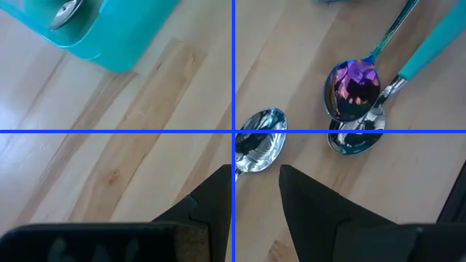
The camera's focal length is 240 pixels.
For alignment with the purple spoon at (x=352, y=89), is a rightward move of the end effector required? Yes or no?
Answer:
Yes.
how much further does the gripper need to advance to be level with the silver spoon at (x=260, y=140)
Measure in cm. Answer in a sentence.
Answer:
The along-axis distance from the fingertips to the silver spoon at (x=260, y=140) works out to 9 centimeters.
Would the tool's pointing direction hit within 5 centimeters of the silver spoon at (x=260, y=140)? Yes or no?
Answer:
Yes.
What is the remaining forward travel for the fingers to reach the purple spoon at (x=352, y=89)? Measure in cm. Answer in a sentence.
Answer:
For the fingertips to be even with the purple spoon at (x=352, y=89), the arm must advance 8 centimeters.
